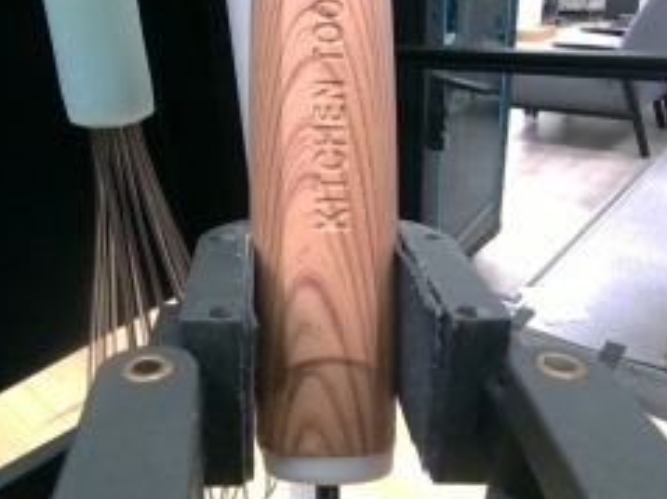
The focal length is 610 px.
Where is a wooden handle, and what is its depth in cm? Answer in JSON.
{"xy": [322, 40], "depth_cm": 9.4}
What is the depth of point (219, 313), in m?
0.078
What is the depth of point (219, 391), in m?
0.078
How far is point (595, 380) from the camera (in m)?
0.069
